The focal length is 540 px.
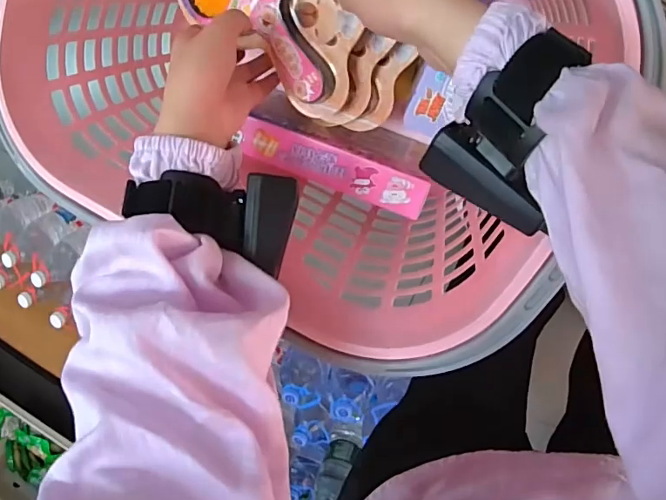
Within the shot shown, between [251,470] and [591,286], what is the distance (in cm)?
16.2

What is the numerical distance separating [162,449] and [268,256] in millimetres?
135

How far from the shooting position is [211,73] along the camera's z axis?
31.7 cm

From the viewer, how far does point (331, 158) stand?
427 mm

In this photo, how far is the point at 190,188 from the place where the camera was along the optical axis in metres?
0.293

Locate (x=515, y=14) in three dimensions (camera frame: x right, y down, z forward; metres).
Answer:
(0.077, -0.099, 0.202)

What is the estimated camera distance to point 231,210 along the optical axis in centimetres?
32.0

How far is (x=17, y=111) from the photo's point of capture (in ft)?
1.093

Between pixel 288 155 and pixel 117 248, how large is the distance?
203mm

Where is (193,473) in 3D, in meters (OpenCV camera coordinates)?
(-0.064, 0.102, 0.223)

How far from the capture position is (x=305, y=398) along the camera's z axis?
3.450ft

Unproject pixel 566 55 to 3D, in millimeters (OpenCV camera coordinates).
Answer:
(93, -76, 188)

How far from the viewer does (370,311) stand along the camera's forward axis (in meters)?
0.368

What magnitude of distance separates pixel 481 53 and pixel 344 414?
2.922ft

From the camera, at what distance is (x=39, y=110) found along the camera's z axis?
35.4 cm

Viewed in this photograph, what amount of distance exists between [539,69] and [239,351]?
178 millimetres

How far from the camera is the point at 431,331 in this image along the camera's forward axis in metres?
0.327
